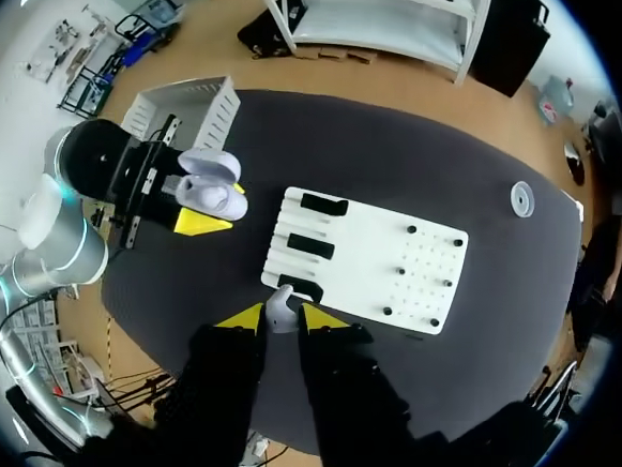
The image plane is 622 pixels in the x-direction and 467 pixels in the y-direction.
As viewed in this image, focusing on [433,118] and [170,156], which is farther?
[433,118]

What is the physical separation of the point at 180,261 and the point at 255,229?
6.96 inches

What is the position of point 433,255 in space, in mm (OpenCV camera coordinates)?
(180, 33, 298)

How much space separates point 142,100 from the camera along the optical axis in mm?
403

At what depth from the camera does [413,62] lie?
1049mm

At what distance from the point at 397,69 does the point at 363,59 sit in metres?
0.229

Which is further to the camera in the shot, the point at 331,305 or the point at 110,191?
the point at 331,305

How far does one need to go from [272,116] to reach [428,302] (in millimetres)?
409

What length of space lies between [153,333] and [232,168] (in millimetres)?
491

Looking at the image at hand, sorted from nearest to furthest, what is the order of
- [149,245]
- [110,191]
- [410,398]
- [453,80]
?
1. [110,191]
2. [410,398]
3. [149,245]
4. [453,80]

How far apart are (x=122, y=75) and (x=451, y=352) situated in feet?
14.199

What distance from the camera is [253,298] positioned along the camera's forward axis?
1.154 ft

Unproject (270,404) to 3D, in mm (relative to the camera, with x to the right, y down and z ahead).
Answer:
(-67, 322, 330)

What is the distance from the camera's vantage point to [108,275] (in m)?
0.444

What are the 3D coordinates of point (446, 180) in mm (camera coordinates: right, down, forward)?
(217, -80, 305)

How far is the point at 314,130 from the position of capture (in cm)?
35.4

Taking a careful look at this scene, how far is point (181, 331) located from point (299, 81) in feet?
4.707

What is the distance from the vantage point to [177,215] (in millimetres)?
147

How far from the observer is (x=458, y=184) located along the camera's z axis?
300 mm

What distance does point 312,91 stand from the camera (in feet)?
3.850

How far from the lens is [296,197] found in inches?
13.55

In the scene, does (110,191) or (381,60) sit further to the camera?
(381,60)

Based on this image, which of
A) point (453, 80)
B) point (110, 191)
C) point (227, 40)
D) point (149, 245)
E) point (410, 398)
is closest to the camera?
point (110, 191)
